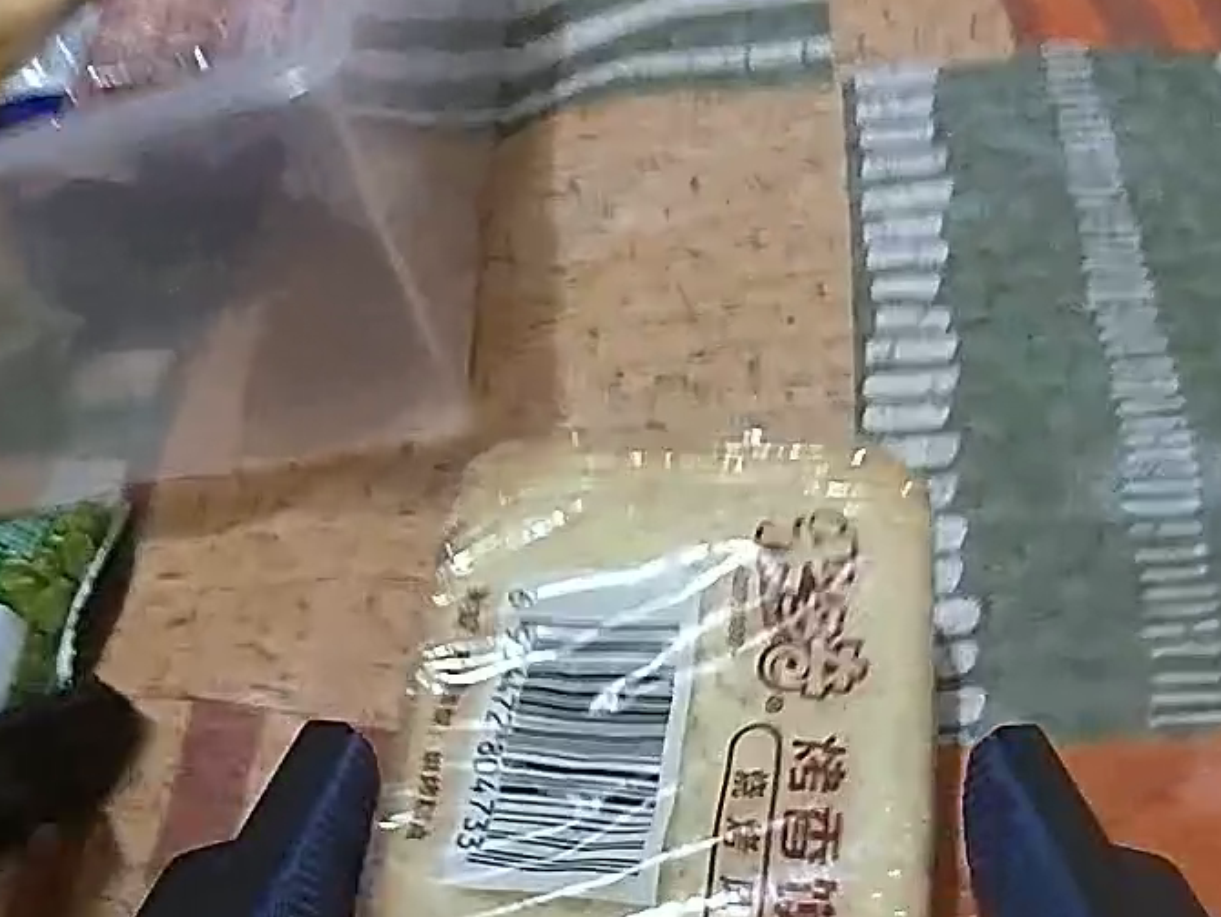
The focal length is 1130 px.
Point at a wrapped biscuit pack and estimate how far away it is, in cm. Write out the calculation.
Pixel: (673, 790)
Edge pixels: (389, 784), (936, 819)
Span in pixels = √((936 − 389)² + (819 − 784)²) = 548 px
Real span ≈ 5.4 cm
Depth = focal length × real span / span in pixels = 1130 × 5.4 / 548 = 11.1 cm
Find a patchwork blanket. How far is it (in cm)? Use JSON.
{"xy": [1156, 288], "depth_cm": 16.2}
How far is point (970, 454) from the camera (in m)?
0.16
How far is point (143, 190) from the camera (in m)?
0.12
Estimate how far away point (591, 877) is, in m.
0.10
